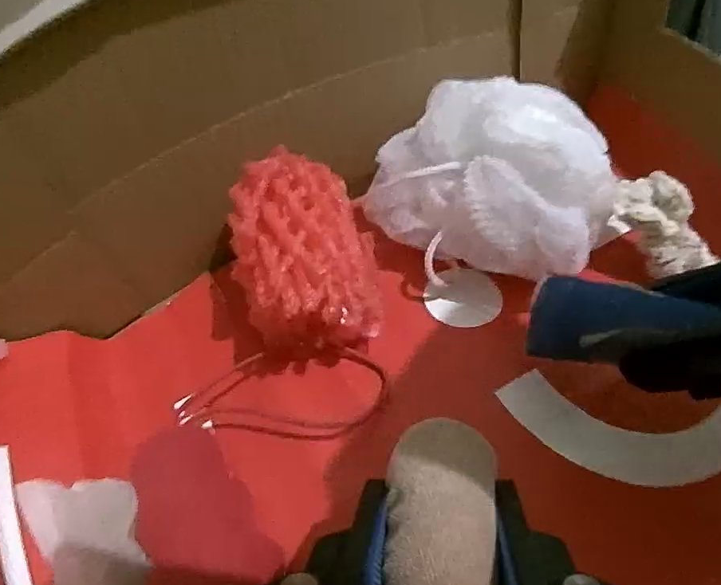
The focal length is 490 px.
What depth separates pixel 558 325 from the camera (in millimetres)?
147

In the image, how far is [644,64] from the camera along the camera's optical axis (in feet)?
0.695

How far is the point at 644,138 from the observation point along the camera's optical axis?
0.229 metres

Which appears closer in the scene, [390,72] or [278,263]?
[278,263]

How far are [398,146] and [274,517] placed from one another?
14.8 centimetres

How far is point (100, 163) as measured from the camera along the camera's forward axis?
163 millimetres

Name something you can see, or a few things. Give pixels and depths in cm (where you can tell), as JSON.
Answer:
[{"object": "red mesh scrubber", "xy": [301, 257]}, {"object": "cardboard box", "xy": [197, 82], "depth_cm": 16.3}, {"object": "white bath pouf", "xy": [502, 186], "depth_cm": 16.2}, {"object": "cream rope knot", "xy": [663, 216]}]

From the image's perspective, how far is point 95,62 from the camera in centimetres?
13.7

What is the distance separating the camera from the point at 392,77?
0.649 feet

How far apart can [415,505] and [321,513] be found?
0.070m

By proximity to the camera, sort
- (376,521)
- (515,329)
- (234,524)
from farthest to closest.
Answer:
(515,329)
(234,524)
(376,521)

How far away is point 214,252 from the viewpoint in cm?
21.9

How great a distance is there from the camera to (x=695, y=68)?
0.182 metres

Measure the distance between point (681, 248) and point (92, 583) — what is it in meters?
0.247

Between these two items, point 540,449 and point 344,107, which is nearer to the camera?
point 540,449

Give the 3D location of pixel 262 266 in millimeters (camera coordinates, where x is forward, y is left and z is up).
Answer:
(163, 33, 9)

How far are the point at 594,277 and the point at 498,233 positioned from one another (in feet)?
0.197

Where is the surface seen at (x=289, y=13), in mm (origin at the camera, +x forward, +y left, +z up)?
(160, 30, 104)
